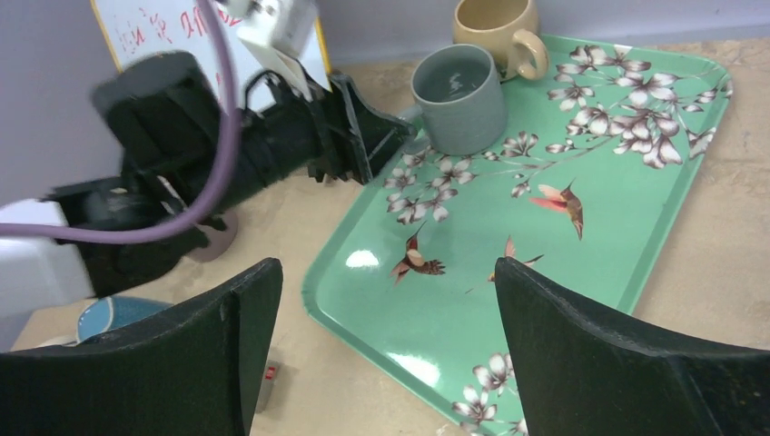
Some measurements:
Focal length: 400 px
If a tag for the gripper must sit beside it facing away from the tan mug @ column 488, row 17, should it go on the gripper's right or left side?
Answer:
Left
Does the part of the green tray @ column 613, row 123 lie within pixel columns width / 2 to width?
Answer:
Yes
